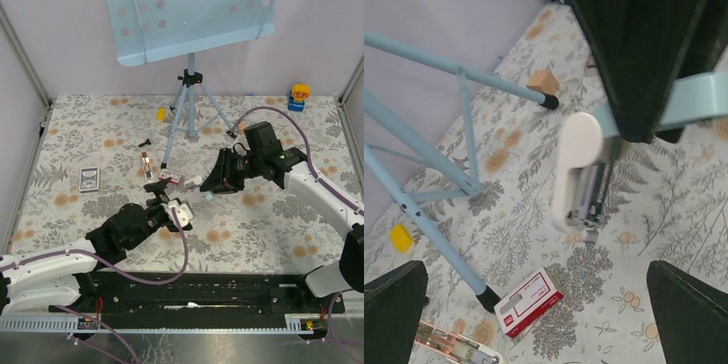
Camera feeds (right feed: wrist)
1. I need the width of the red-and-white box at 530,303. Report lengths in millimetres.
Roughly 39 mm
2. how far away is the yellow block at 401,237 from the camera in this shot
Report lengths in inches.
Roughly 22 in
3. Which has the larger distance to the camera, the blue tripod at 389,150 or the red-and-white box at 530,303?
The blue tripod
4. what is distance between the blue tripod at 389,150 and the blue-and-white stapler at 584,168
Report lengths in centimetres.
Roughly 51 cm
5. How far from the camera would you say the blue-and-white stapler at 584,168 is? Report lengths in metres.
Roughly 0.18 m
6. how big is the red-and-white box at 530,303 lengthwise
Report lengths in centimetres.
Roughly 7 cm
